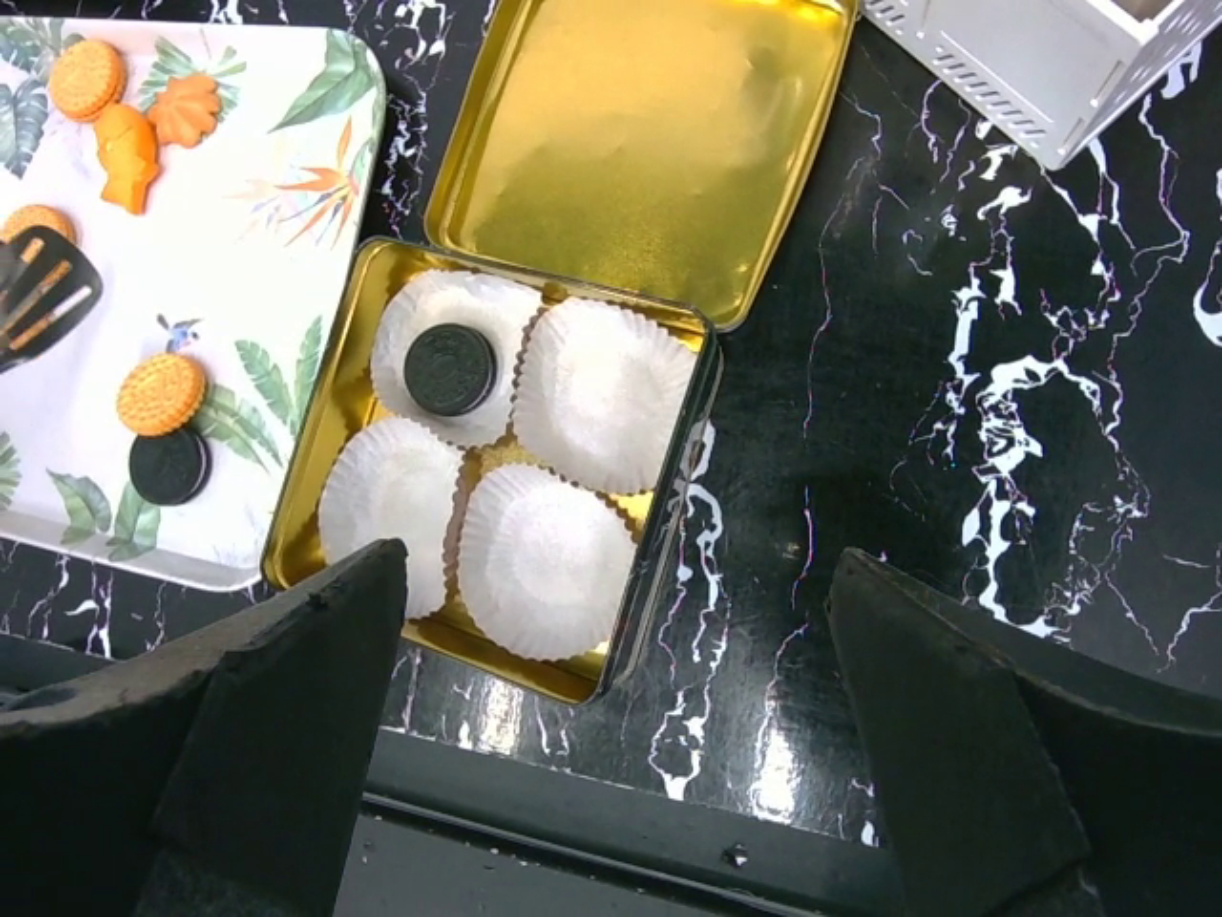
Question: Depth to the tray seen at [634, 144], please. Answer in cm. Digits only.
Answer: 36.6

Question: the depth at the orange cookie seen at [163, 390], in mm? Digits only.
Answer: 394

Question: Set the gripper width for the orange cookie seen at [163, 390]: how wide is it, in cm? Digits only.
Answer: 4.7

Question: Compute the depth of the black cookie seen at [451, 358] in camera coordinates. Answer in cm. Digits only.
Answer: 36.3

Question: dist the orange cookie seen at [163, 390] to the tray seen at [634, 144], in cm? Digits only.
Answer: 27.8

